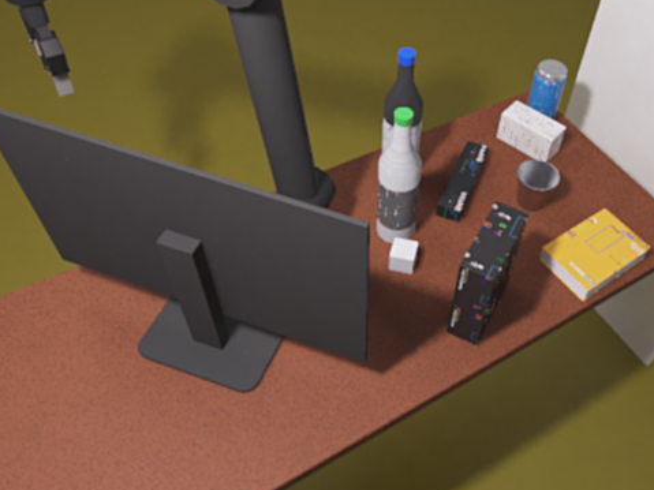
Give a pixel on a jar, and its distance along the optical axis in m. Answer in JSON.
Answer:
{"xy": [548, 88], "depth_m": 1.384}

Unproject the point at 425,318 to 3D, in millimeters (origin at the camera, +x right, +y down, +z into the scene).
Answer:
(177, 133, 1187)

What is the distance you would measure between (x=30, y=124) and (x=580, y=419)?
5.001 feet

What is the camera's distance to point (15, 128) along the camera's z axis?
93.2 centimetres

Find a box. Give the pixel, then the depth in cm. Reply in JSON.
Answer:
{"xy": [530, 131], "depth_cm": 138.4}

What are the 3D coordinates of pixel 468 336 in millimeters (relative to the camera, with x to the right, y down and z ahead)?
(247, 160, 1136)

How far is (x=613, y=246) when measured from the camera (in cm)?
122.3

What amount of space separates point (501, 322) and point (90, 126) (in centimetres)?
190.7

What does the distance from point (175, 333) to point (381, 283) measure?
36.8 cm

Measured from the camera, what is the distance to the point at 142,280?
113.5cm

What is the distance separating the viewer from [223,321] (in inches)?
44.13

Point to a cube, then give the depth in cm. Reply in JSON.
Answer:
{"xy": [403, 255], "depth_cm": 122.0}

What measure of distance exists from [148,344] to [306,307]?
333 mm

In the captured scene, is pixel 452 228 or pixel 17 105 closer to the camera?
pixel 452 228

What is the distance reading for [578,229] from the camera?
1.25 m

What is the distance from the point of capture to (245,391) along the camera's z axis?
1.11 metres

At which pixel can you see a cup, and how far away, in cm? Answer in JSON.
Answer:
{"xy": [538, 179], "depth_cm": 133.7}

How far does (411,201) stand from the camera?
3.953 ft

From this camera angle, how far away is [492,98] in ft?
8.57
